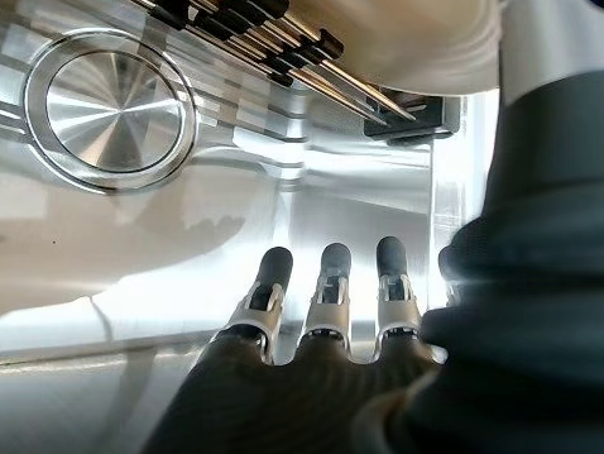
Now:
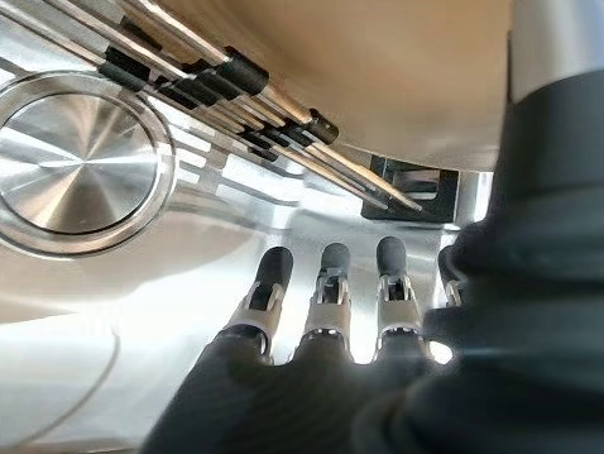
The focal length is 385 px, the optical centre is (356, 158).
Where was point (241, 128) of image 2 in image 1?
[263, 54]
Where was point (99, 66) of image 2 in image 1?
[148, 8]
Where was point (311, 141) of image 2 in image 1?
[322, 57]
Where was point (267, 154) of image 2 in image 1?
[283, 79]
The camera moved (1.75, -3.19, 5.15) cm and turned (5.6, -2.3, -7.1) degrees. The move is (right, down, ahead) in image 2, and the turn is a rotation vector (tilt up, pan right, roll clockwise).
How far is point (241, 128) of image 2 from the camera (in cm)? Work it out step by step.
Match in image 1: (263, 54)
Lens distortion: small
Corrected for the turn = (263, 54) rotated by (-5.6, 2.3, 7.1) degrees = (292, 85)
Disparity in x = 292 - 241 = 51 px
Pixels from centre = 292 - 356 = -64 px
Depth = (focal length * move right - pixels from centre * move ahead) / disparity = (385 * 1.75 - (-64) * 5.15) / 51 = (673.75 - (-329.6)) / 51 = 1003.35 / 51 = 19.7 cm
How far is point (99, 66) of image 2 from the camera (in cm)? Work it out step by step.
Match in image 1: (148, 8)
Lens distortion: small
Corrected for the turn = (148, 8) rotated by (-5.6, 2.3, 7.1) degrees = (191, 30)
Disparity in x = 191 - 99 = 92 px
Pixels from centre = 191 - 356 = -165 px
Depth = (focal length * move right - pixels from centre * move ahead) / disparity = (385 * 1.75 - (-165) * 5.15) / 92 = (673.75 - (-849.75)) / 92 = 1523.5 / 92 = 16.6 cm
